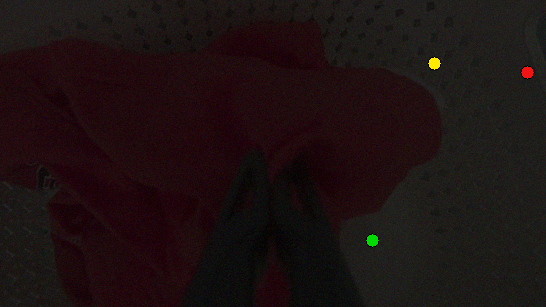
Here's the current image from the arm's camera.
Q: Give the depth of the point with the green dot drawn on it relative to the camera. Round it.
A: 28 cm
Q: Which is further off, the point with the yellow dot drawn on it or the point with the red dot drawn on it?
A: The point with the yellow dot drawn on it
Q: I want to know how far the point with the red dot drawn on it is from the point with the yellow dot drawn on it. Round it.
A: 5 cm
